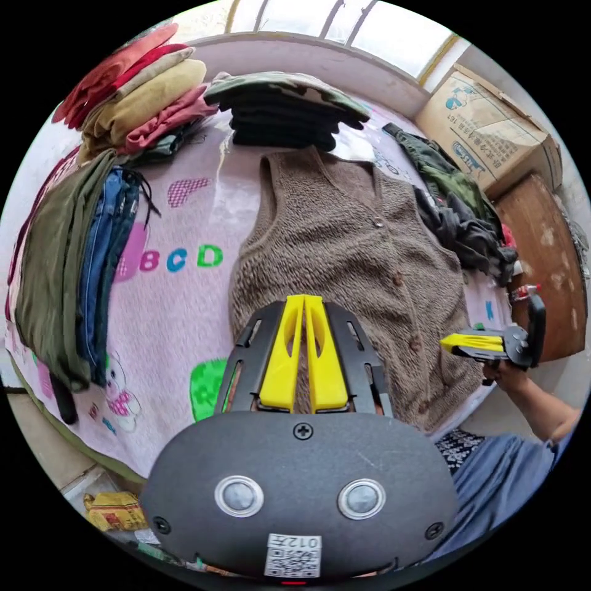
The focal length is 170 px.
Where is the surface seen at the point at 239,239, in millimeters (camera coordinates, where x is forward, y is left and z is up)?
(248, 91, 94)

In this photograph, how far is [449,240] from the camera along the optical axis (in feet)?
1.119

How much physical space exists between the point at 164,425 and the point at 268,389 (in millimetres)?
249

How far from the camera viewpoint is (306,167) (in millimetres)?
289

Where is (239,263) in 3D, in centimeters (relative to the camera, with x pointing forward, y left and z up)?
(23.3, 8.3, 5.4)

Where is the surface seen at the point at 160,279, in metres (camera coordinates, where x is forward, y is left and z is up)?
(0.212, 0.208, 0.032)

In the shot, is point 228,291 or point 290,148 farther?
point 290,148

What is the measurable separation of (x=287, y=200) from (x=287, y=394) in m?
0.287

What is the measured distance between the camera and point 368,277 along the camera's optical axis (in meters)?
0.263

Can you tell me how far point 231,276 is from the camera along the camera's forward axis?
231 millimetres

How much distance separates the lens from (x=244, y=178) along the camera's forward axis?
0.281 m

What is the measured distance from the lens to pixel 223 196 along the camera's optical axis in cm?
26.1

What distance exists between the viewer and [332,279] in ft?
0.812

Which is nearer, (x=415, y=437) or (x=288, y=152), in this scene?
(x=415, y=437)

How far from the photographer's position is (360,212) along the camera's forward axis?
11.35 inches

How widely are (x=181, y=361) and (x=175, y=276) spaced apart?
12.3 centimetres

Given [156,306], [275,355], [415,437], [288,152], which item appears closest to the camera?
[415,437]

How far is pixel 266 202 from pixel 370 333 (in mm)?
270

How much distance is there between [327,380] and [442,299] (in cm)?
36.7

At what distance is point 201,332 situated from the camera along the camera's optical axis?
0.675ft

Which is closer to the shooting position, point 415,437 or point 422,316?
point 415,437

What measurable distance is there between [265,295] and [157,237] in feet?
0.721

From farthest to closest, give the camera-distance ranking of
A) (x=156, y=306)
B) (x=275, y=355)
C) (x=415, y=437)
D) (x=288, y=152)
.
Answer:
(x=288, y=152), (x=156, y=306), (x=275, y=355), (x=415, y=437)
